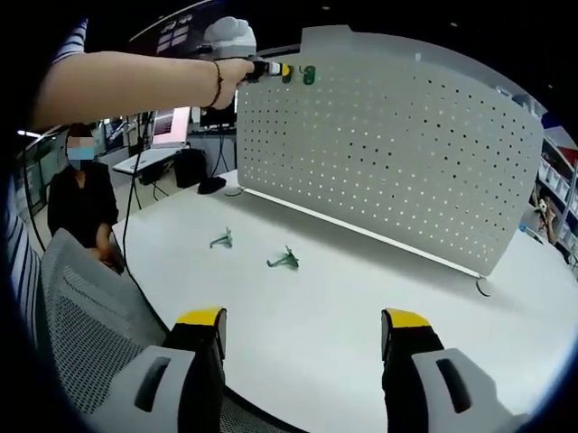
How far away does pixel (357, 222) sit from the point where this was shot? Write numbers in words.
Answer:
Forty centimetres
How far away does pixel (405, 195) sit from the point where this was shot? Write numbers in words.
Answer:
Thirty-two centimetres
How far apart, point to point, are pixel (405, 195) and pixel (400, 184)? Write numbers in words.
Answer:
Two centimetres
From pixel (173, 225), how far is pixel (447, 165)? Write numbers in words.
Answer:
Fifty-seven centimetres
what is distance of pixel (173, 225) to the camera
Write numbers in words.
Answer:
Thirty-seven centimetres
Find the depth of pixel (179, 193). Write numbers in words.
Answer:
Fifty-two centimetres
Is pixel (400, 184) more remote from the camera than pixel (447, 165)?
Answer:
Yes
